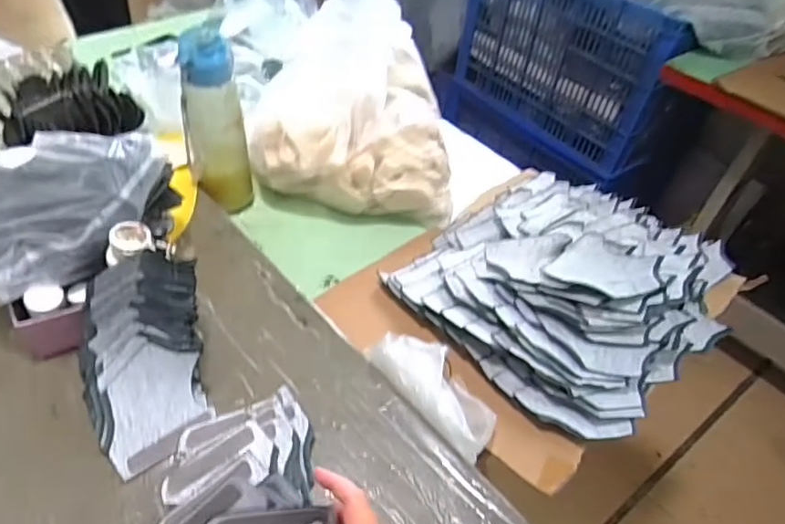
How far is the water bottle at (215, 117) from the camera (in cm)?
75.3
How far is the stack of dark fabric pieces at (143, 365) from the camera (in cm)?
55.2
